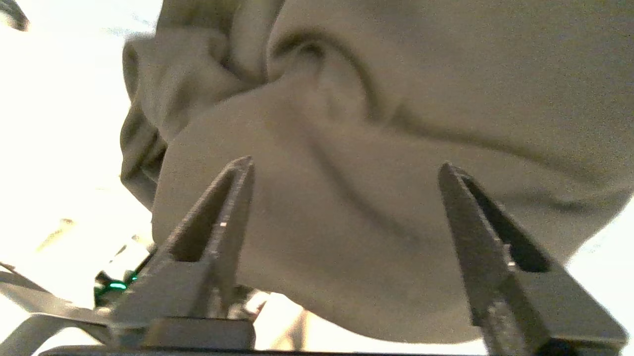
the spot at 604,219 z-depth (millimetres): 224
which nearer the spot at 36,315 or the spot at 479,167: spot at 479,167
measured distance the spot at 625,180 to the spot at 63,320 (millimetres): 506
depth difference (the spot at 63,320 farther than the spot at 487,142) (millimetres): 110
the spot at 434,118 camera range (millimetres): 208
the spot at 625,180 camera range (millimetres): 211
